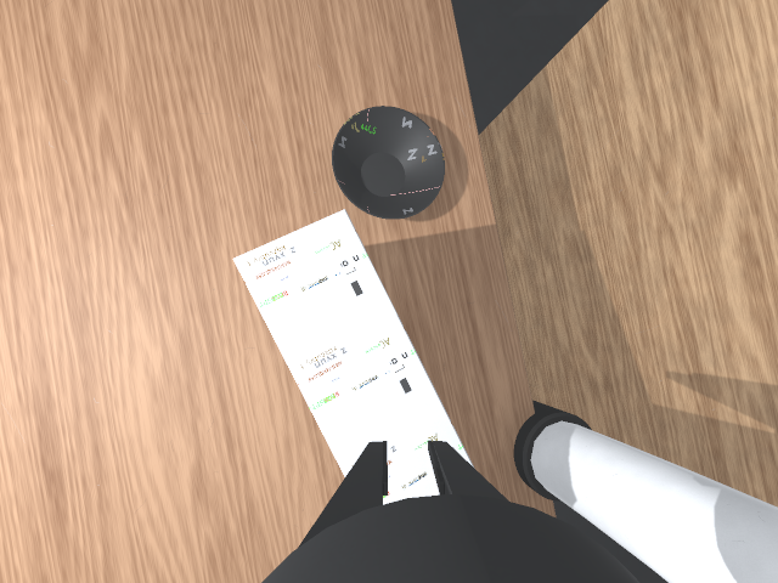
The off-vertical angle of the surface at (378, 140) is 45°.
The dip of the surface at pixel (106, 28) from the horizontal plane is 0°.
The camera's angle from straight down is 13°.
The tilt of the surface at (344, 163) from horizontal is 47°.
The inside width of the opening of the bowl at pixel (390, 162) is 11 centimeters.
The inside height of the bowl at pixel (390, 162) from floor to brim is 3 centimeters.
